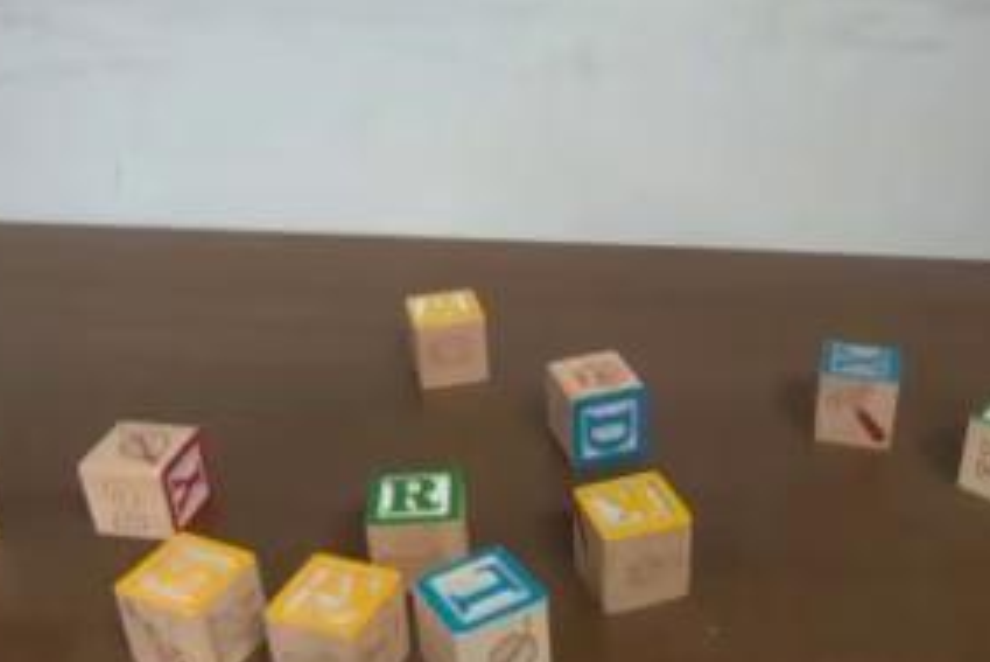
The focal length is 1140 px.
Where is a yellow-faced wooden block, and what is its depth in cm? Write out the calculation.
Location: (334, 611)
Edges: (271, 618), (408, 648)
Span in the image = √((408 - 271)² + (648 - 618)²) = 140 px
Actual span ≈ 4.2 cm
Depth = focal length · actual span / span in the image = 1140 · 4.2 / 140 = 34.2 cm
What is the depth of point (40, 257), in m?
0.632
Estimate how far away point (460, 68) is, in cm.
61.1
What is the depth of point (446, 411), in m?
0.489
